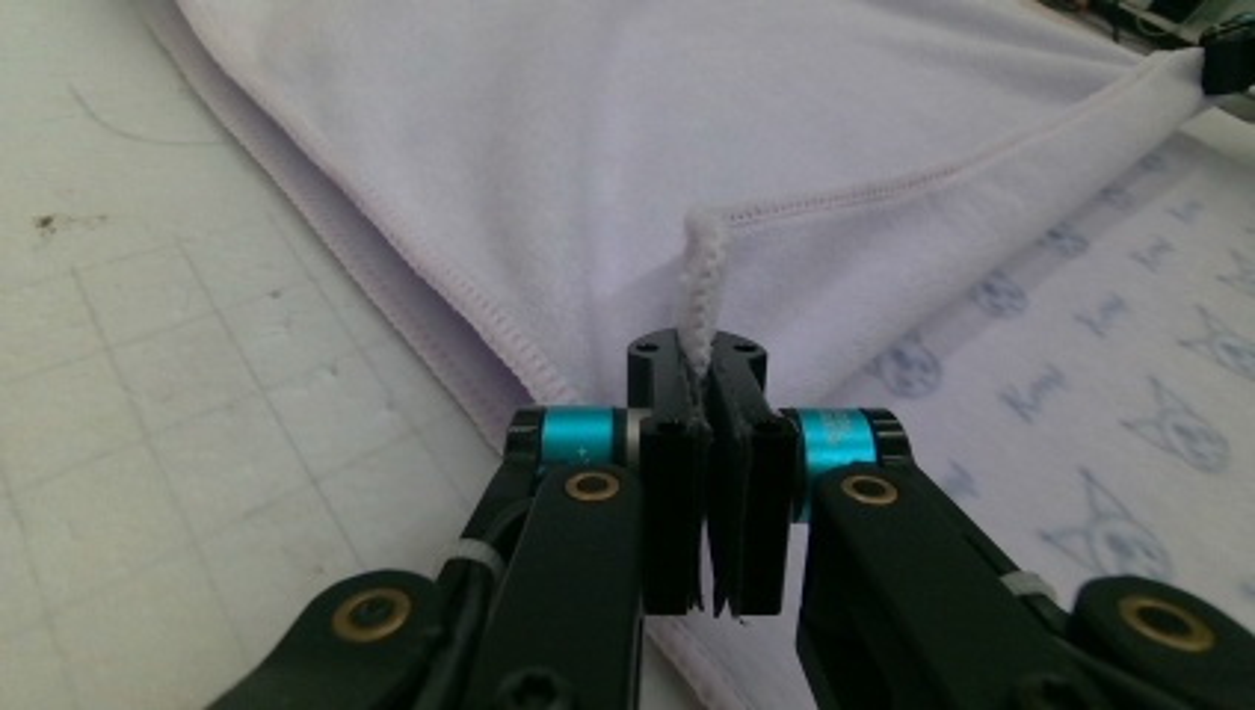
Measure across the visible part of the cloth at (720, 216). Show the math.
Real size ≈ 27.3 cm
Edge pixels: (197, 83), (1078, 307)
Size in the image = √((1078 - 197)² + (307 - 83)²) = 909 px
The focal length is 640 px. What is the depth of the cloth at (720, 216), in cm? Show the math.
Depth = focal length · real size / size in the image = 640 · 27.3 / 909 = 19.2 cm
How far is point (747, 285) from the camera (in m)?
0.160
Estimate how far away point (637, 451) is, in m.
0.083
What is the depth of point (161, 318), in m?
0.131
